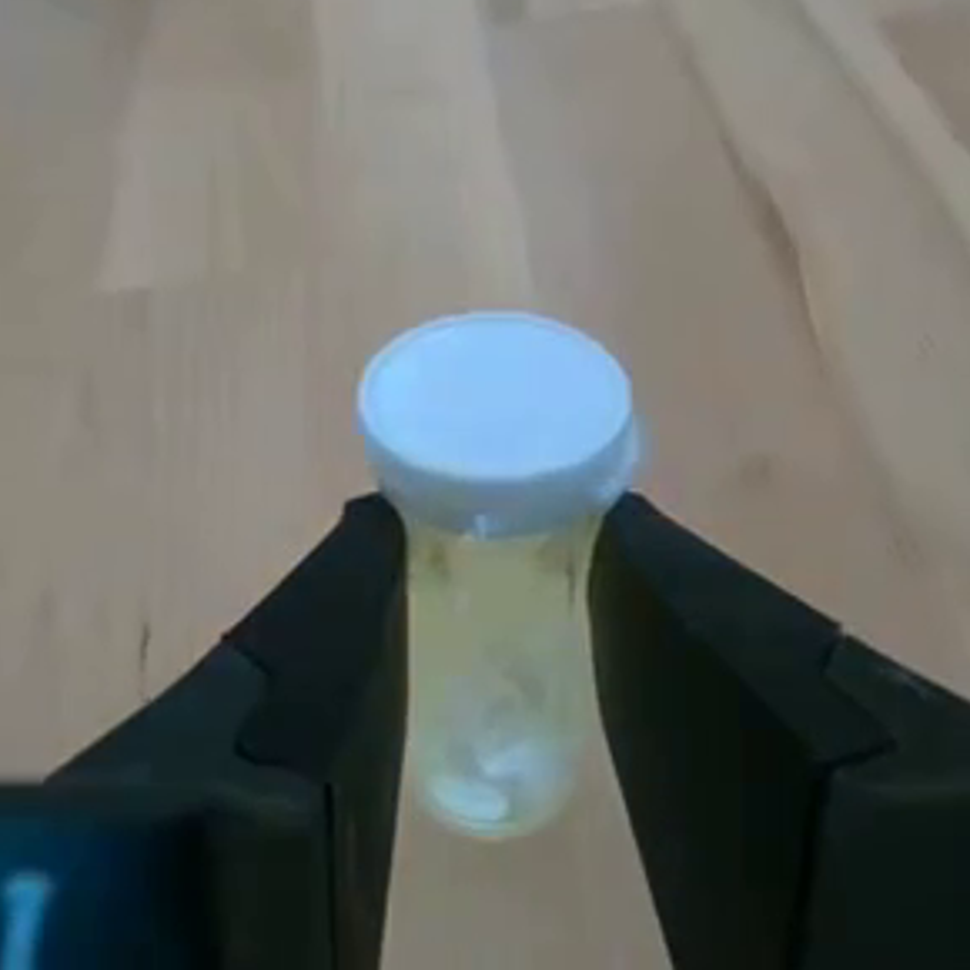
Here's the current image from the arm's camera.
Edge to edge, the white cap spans 26 mm.
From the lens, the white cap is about 107 mm away.
